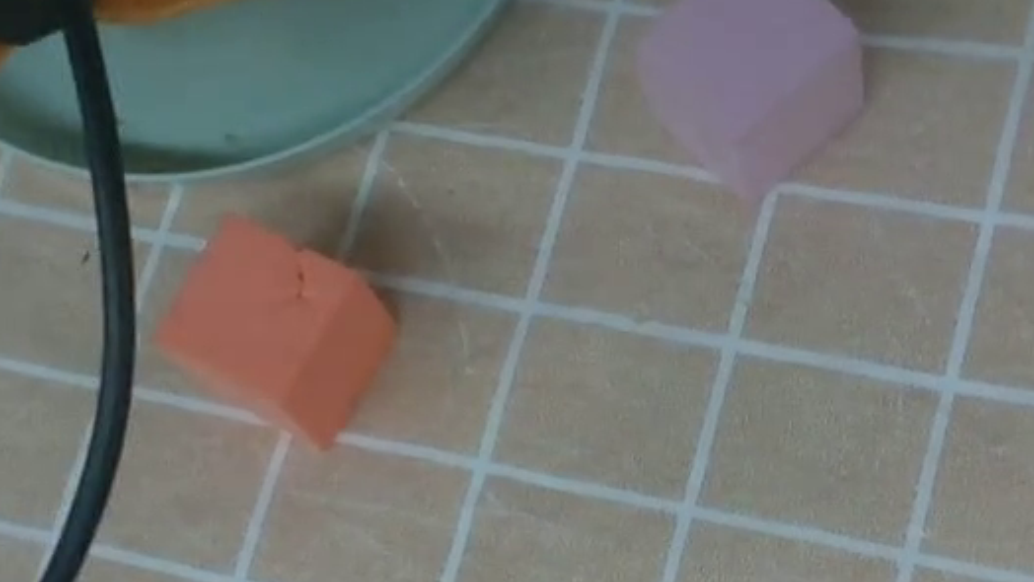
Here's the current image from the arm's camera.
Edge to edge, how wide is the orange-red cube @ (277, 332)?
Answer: 4.6 centimetres or so.
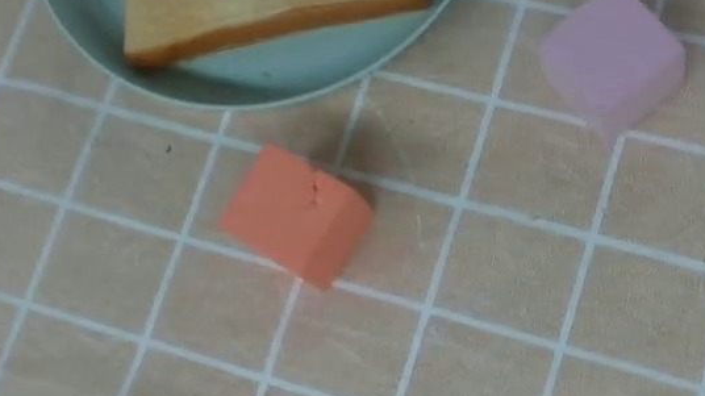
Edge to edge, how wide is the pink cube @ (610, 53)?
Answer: 4.0 centimetres or so.
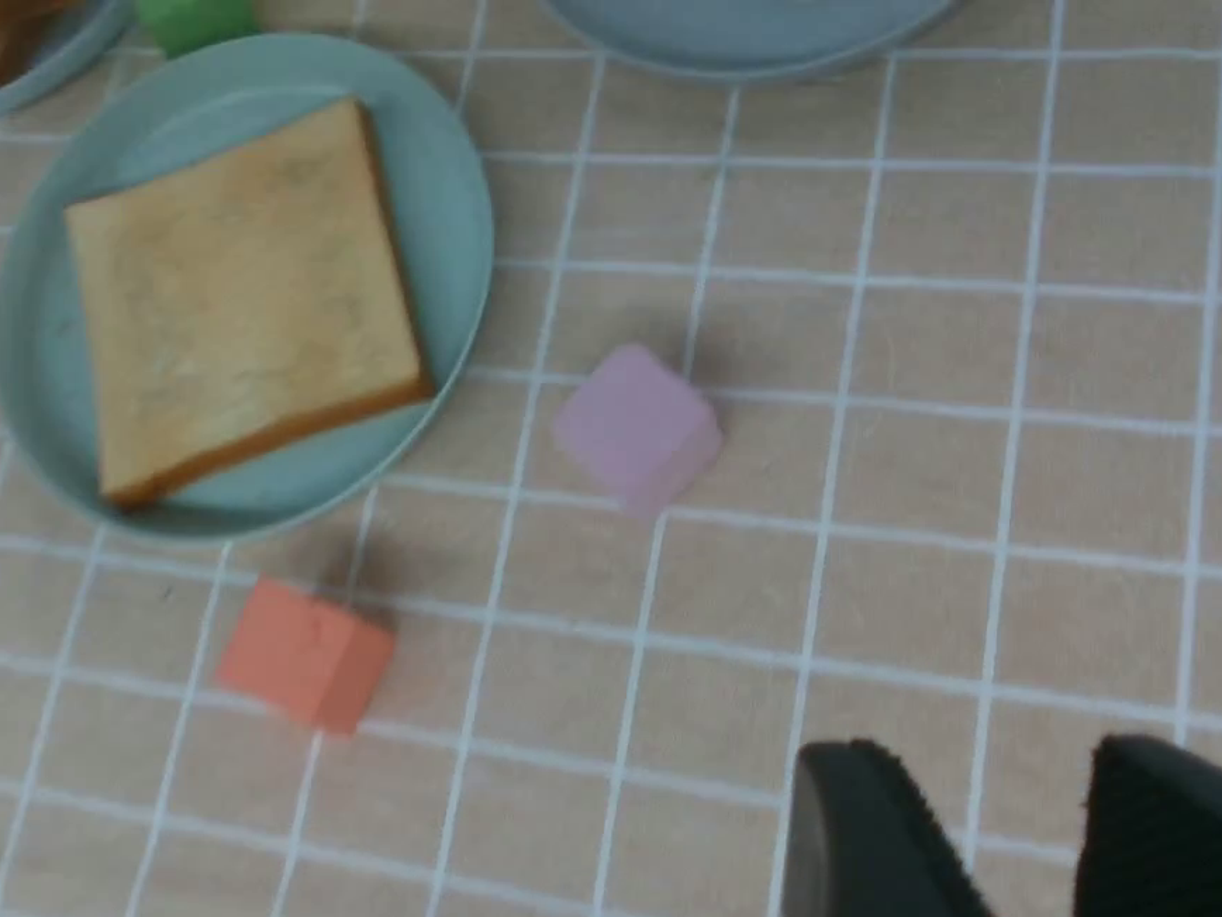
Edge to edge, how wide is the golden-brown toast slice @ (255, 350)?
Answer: 11.4 centimetres or so.
